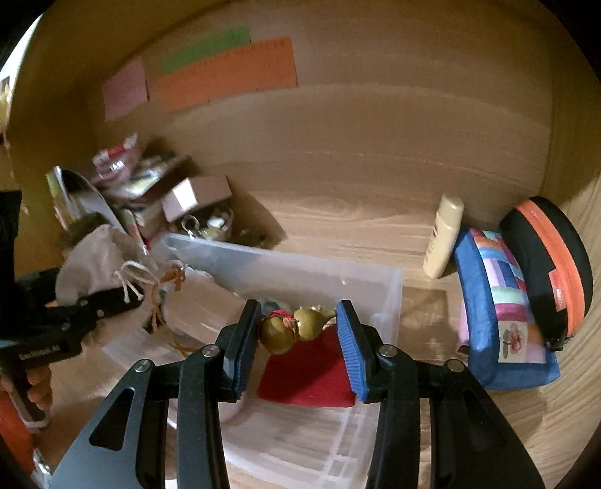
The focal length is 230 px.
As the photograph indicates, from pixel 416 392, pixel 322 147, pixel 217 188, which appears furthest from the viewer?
pixel 217 188

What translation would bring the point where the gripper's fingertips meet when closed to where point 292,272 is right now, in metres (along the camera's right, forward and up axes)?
(-0.006, 0.079, 0.016)

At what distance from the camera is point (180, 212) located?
27.0 cm

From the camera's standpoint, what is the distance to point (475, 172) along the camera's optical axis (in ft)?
0.65

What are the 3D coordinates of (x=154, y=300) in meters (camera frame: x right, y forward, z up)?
(-0.102, 0.141, -0.036)

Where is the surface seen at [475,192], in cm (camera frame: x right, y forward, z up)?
(21.2, 20.9, 6.9)

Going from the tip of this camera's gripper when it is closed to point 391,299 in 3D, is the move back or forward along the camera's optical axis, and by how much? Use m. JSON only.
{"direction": "forward", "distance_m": 0.028}

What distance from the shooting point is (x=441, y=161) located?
20.8cm

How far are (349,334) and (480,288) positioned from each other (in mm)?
156

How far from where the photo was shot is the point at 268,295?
24.3 centimetres

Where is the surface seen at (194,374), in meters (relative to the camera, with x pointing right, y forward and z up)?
(-0.034, 0.063, -0.041)

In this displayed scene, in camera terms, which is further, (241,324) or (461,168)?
(461,168)

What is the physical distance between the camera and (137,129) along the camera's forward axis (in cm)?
29.0

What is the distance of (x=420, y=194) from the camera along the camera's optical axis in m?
0.24

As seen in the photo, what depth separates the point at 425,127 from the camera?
0.631 feet

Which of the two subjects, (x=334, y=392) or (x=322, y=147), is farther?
(x=322, y=147)

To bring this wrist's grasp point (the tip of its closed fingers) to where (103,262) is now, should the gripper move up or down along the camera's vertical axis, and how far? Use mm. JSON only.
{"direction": "up", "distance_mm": 28}

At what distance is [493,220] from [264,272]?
0.29 metres

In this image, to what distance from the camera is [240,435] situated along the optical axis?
14.1 cm

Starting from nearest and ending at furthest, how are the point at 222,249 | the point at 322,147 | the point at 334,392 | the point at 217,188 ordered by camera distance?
the point at 334,392 → the point at 222,249 → the point at 322,147 → the point at 217,188

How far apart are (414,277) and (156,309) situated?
27.5cm

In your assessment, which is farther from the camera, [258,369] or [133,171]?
[133,171]

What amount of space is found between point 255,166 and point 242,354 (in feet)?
0.84

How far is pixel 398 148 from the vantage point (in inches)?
8.60

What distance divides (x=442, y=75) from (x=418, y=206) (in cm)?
16.0

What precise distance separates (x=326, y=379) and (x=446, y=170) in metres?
0.24

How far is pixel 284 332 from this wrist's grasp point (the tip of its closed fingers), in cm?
2.5
